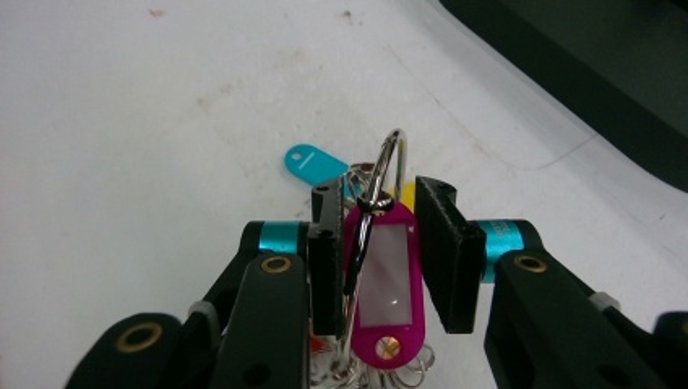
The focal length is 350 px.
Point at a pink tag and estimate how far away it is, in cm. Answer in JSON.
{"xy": [388, 336], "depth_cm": 9.5}
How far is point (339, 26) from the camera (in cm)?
24.5
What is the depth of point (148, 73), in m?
0.229
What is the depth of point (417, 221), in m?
0.105
